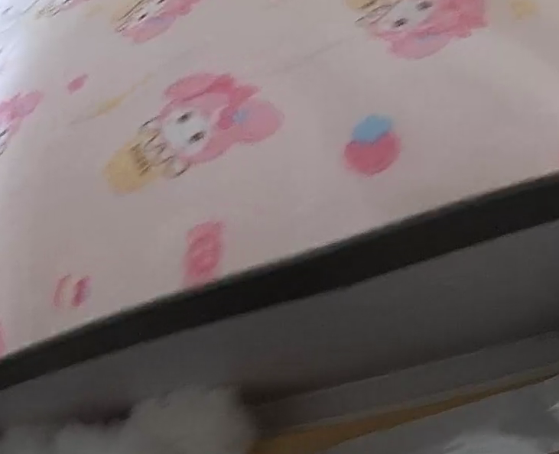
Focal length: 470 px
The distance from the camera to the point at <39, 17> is 0.458m.
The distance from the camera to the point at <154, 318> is 0.093m.
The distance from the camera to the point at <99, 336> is 0.096m.
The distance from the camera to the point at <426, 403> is 0.140m.
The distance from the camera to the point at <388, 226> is 0.081m.
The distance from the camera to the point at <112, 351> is 0.102m.
